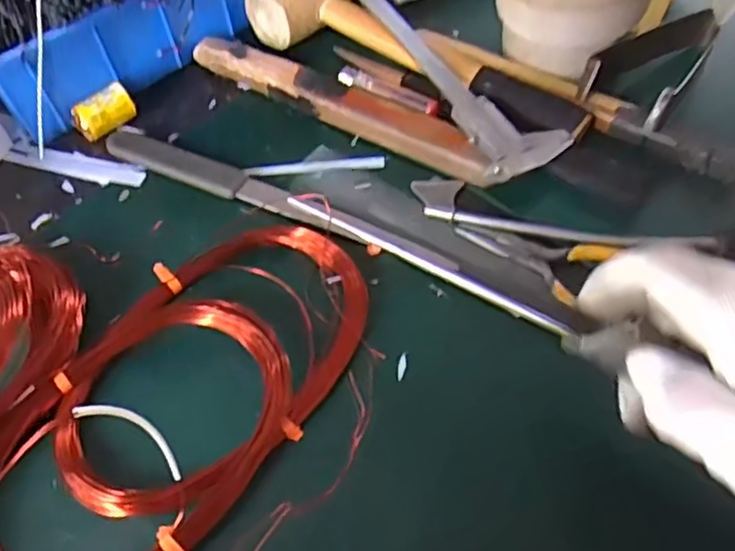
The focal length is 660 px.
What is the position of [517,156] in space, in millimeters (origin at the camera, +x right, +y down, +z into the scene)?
(98, -78, 440)

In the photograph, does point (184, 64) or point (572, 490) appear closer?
point (572, 490)

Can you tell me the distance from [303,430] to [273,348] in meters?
0.049

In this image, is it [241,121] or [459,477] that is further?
[241,121]

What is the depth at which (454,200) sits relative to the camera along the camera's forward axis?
450 mm

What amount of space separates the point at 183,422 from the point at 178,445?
14 millimetres

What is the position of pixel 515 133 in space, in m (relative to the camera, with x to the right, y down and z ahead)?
(0.098, -0.094, 0.445)

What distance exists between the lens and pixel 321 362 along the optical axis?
0.380m

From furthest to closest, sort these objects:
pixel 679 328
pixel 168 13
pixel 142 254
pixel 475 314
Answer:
1. pixel 168 13
2. pixel 142 254
3. pixel 475 314
4. pixel 679 328

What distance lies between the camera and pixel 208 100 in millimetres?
540

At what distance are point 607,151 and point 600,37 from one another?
0.087 m

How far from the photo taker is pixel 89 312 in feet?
1.363

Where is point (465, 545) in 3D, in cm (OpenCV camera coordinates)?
(5.3, 14.8, 36.4)

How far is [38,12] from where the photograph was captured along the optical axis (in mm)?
460

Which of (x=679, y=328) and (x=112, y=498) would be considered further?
(x=112, y=498)

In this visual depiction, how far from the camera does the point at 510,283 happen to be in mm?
406

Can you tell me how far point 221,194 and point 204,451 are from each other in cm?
18.0

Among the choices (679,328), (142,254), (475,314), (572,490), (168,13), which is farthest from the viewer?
(168,13)

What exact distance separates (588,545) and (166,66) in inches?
18.64

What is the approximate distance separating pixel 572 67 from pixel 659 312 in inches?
12.10

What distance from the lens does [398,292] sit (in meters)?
0.414

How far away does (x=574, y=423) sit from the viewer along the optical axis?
1.166 ft

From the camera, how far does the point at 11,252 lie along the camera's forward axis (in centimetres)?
39.9
